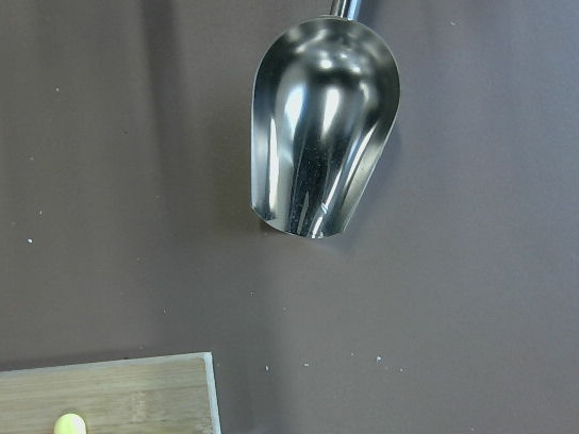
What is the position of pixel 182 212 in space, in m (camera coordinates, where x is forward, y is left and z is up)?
(0.369, 0.080, 0.004)

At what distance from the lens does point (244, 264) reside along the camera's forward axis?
363 millimetres

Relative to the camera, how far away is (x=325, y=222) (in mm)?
339

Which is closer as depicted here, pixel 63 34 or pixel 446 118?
pixel 446 118

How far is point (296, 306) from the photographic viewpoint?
35.8 cm

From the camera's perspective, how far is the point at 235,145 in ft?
1.205

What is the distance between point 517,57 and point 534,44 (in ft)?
0.050

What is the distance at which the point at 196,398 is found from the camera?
1.147 feet

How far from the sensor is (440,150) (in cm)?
35.4

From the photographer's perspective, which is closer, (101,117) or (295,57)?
(295,57)

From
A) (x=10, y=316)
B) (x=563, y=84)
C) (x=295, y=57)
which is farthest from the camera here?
(x=10, y=316)

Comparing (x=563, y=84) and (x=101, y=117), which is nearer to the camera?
(x=563, y=84)

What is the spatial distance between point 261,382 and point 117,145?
0.208 metres

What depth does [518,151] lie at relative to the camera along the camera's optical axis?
0.350 meters

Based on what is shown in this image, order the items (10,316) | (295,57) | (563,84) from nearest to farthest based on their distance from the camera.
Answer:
(295,57) → (563,84) → (10,316)

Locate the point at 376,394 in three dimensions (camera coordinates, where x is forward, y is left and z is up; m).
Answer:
(0.351, -0.062, -0.126)

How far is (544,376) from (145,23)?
0.388 m

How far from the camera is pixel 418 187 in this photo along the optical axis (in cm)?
35.5

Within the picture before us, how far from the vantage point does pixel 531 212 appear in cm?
34.8

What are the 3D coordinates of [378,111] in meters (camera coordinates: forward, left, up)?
(0.325, -0.058, 0.070)

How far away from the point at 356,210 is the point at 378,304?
7.0 centimetres

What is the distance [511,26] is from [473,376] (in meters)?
0.250

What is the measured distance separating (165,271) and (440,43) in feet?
0.859
